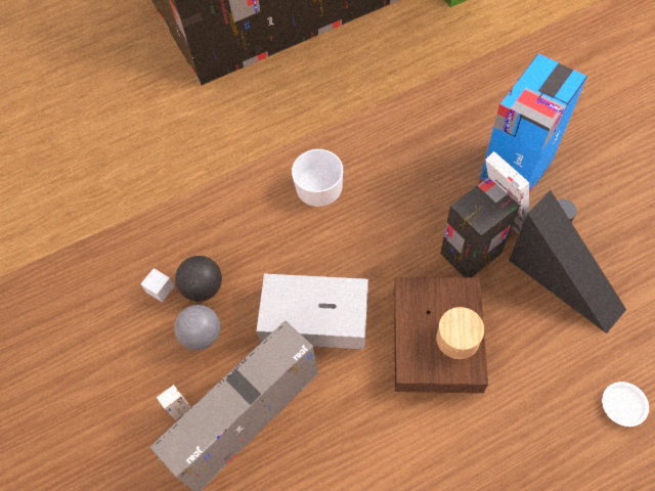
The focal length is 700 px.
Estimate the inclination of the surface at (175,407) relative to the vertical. about 1°
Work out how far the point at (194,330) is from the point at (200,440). about 148 millimetres
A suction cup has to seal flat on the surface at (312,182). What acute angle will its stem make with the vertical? about 0°
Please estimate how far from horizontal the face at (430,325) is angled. about 0°
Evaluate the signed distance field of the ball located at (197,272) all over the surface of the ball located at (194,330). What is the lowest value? about 9 millimetres
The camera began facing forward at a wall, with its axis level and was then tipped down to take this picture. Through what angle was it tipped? about 62°
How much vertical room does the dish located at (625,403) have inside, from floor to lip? about 6 millimetres
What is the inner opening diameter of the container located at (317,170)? about 65 millimetres
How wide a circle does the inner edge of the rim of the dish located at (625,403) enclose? about 44 millimetres
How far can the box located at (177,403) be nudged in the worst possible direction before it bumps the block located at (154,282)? about 130 millimetres
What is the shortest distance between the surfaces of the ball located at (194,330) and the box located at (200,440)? about 69 millimetres
